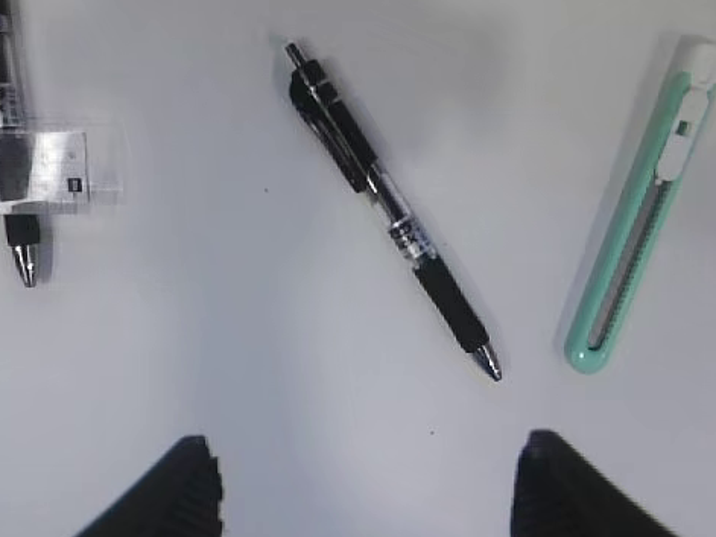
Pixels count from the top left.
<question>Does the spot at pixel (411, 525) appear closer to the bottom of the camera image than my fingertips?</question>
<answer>Yes.</answer>
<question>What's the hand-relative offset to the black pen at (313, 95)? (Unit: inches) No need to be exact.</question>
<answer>1 inch left, 1 inch up, 7 inches forward.</answer>
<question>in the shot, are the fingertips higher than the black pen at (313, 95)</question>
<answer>No.</answer>
